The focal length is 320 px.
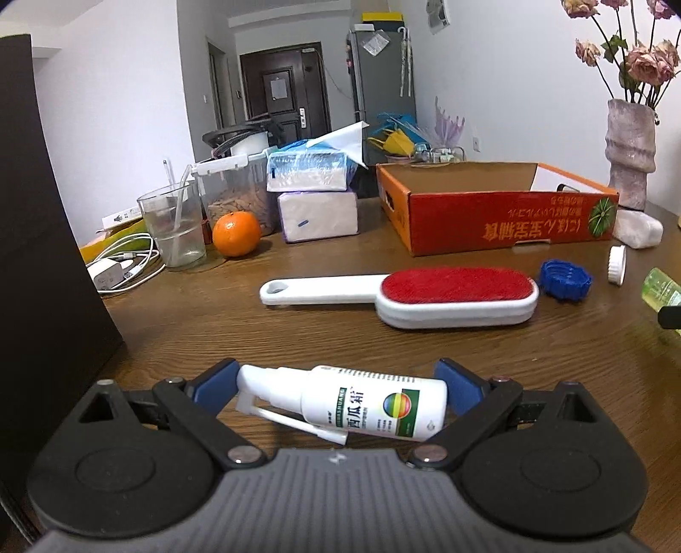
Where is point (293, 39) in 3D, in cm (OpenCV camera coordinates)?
(-64.2, -342.1, 346.2)

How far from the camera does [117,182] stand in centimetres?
222.9

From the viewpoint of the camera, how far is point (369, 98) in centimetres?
257.2

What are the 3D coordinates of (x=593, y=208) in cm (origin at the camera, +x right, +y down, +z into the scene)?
(33.3, -9.8, 31.0)

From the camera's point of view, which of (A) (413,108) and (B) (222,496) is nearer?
(B) (222,496)

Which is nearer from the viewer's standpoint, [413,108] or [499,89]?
[499,89]

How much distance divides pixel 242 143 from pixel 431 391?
1.383 ft

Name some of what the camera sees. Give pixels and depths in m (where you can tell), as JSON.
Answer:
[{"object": "red-and-white lint brush", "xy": [426, 294], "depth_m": 0.224}, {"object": "open red cardboard box", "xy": [501, 220], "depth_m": 0.320}, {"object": "white cap", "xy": [616, 264]}, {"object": "white spray bottle", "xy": [362, 402], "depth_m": 0.118}, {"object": "glass", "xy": [175, 229]}, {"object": "food container", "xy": [230, 195], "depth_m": 0.422}]

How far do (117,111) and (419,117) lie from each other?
8.909 ft

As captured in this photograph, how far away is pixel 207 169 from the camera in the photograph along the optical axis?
392 millimetres

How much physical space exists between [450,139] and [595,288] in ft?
7.039

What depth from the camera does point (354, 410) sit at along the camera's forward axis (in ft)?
0.386

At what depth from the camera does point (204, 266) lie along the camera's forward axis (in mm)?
386

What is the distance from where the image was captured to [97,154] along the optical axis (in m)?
2.074

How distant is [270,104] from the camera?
155.57 inches

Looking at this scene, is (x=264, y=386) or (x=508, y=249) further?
(x=508, y=249)

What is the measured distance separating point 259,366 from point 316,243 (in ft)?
0.733

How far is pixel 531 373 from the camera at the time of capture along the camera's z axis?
0.579 ft
